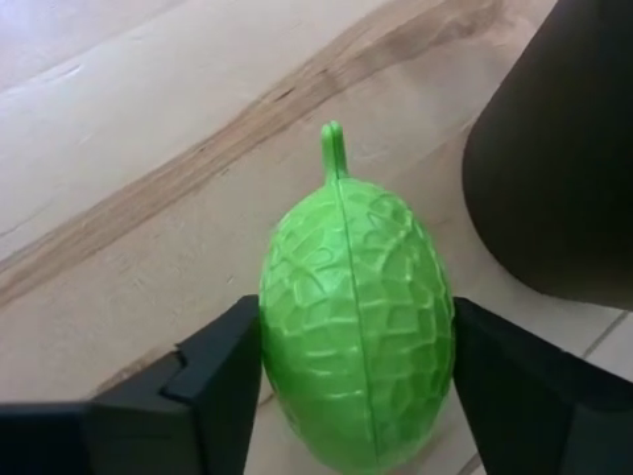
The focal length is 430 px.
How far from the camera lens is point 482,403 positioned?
0.277 feet

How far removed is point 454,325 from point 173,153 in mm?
96

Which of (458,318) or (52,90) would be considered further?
(52,90)

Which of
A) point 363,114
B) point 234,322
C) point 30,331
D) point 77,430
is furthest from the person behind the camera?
point 363,114

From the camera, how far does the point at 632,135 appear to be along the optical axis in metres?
0.083

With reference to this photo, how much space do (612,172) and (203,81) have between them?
0.118 metres

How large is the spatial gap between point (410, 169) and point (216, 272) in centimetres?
7.5

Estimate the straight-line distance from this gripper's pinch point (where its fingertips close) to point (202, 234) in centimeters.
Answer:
5.3

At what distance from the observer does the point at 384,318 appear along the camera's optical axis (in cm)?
8.5

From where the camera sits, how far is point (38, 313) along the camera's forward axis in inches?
4.62

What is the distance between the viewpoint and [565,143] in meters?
0.100

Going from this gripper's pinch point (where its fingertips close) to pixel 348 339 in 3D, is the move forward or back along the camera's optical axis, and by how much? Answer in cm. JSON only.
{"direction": "back", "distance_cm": 2.6}

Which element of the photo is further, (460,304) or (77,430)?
(460,304)

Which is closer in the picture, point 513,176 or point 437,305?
point 437,305

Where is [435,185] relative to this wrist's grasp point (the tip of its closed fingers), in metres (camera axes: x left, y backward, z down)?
(-0.032, -0.040, -0.038)

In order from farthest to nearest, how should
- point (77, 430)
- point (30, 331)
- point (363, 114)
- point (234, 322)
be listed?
point (363, 114)
point (30, 331)
point (234, 322)
point (77, 430)

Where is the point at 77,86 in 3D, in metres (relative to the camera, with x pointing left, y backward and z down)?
(0.075, -0.133, -0.047)

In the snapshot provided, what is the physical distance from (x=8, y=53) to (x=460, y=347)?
0.157 m

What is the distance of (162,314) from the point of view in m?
0.123

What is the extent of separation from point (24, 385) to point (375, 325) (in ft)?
0.322

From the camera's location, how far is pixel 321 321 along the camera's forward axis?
0.284 ft

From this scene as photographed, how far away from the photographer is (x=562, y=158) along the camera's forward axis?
102 mm

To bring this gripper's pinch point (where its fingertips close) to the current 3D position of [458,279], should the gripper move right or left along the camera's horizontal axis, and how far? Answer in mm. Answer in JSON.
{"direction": "right", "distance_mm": 38}

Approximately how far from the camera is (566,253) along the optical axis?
4.58 inches

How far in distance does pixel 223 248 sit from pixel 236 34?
0.245 ft

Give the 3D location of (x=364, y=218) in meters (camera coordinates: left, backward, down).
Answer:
(-0.011, -0.094, -0.004)

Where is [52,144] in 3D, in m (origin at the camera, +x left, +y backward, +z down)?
(0.080, -0.128, -0.028)
